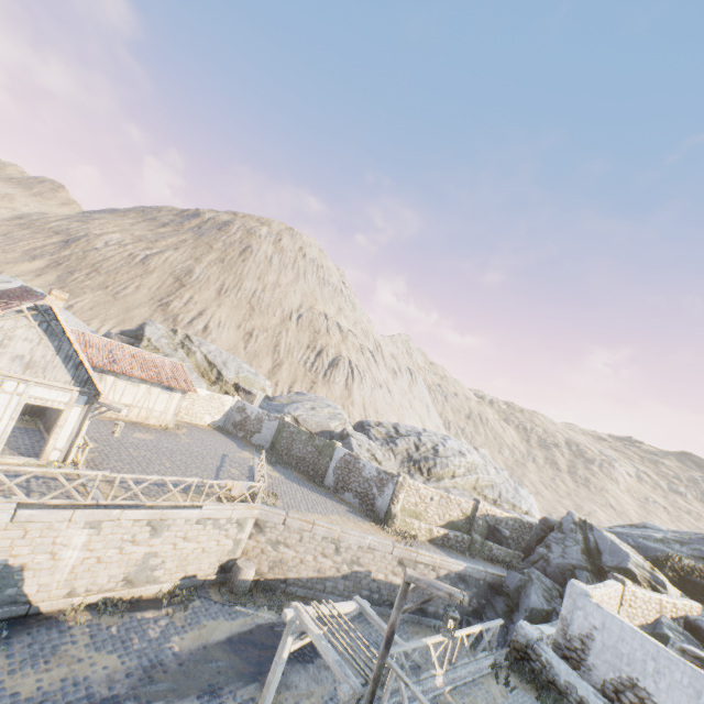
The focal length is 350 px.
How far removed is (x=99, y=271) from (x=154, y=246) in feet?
46.7

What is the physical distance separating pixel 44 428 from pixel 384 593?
1855 centimetres

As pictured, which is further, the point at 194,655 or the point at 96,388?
the point at 96,388

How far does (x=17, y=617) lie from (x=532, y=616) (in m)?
20.8

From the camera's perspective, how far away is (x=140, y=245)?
2749 inches

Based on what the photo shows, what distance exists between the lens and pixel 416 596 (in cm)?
1877

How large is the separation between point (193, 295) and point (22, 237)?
33097mm

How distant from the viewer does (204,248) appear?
250 feet

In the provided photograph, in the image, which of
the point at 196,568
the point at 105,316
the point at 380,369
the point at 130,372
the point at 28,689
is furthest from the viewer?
the point at 380,369

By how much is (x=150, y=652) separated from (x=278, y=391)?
42.2 m

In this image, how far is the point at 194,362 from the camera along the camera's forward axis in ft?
115

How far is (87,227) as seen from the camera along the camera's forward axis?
72625mm

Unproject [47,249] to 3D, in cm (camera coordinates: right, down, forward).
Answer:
(-5330, -1802, 6169)

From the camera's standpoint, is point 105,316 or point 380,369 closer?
point 105,316

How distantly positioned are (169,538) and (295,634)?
638 centimetres

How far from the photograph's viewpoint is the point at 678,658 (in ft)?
31.0

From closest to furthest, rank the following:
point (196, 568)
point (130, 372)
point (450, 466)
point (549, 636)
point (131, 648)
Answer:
point (131, 648), point (549, 636), point (196, 568), point (130, 372), point (450, 466)

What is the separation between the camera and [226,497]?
1633 centimetres

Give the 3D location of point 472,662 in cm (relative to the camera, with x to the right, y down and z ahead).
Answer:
(373, 961, 1089)

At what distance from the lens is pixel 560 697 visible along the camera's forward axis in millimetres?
10656

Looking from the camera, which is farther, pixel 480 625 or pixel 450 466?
pixel 450 466

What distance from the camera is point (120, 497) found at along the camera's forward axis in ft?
40.6

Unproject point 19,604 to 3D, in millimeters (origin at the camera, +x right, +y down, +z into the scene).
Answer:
(-10110, 7671, 10695)
